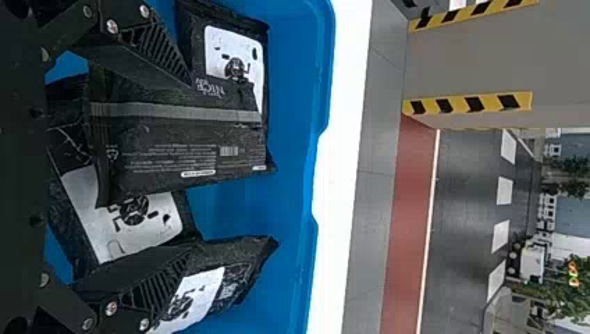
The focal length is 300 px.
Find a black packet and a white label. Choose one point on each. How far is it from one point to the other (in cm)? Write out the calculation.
Black packet: pixel (170, 145), depth: about 19.7 cm
White label: pixel (194, 299), depth: about 21.6 cm
Difference across the image: about 11.0 cm
Depth difference = 21.6 - 19.7 = 1.9 cm
Total distance = sqrt(difference across the image^2 + depth difference^2) = sqrt(11.0^2 + 1.9^2) = 11.2 cm
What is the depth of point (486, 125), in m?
2.336
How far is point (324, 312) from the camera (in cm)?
41.7
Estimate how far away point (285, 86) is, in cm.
28.2
